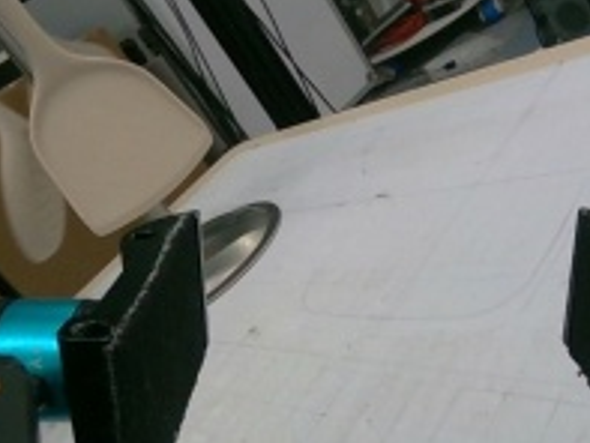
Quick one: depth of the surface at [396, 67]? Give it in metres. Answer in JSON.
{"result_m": 3.042}
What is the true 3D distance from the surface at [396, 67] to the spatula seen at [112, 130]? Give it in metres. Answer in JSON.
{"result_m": 2.781}
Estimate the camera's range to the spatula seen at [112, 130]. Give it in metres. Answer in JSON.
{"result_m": 0.409}
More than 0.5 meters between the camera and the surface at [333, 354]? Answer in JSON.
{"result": false}
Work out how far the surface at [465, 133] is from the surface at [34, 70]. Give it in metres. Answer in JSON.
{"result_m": 0.265}
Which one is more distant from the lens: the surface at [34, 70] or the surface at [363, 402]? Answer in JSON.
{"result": "surface at [34, 70]"}
